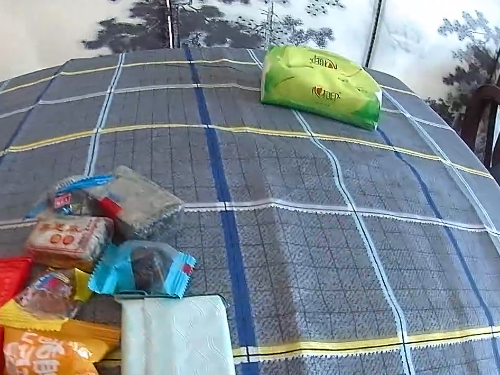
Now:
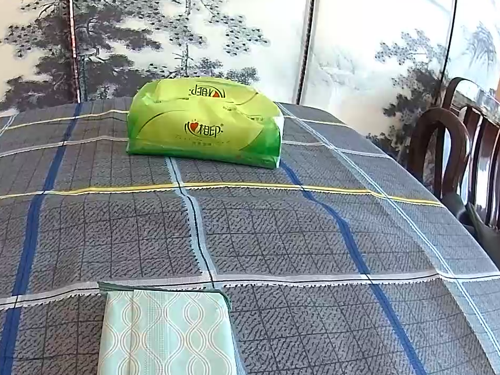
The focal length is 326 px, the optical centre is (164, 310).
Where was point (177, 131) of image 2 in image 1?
[305, 92]
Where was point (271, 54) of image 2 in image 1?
[346, 18]
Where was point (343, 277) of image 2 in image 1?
[427, 218]
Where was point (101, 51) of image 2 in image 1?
[194, 1]
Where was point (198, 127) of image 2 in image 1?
[322, 92]
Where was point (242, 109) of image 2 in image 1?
[351, 81]
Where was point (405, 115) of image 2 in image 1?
[462, 86]
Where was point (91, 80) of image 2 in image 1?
[183, 26]
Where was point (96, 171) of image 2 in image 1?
[243, 114]
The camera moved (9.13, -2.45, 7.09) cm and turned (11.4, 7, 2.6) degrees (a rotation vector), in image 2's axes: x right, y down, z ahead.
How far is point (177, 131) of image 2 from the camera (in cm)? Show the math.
Same point in image 1: (305, 92)
Lens distortion: too large to triangulate
Estimated depth: about 24.0 cm
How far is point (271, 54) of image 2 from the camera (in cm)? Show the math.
Same point in image 1: (346, 18)
Lens distortion: too large to triangulate
Estimated depth: about 50.3 cm
